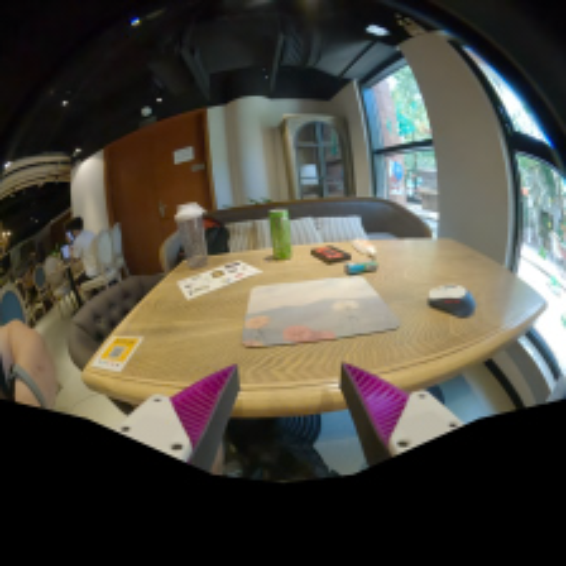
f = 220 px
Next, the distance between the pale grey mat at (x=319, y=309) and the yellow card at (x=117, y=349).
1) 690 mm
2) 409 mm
2
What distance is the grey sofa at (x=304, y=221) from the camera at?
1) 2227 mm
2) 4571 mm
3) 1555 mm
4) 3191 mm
3
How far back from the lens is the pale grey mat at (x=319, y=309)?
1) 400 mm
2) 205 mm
1
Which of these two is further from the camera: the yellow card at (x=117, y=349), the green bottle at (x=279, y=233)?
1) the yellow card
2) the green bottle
2
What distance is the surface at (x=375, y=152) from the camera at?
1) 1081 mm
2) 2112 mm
2
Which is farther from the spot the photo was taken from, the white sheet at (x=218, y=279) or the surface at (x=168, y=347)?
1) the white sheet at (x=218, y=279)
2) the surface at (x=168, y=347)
1
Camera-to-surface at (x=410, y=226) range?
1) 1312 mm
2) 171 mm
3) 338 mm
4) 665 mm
1
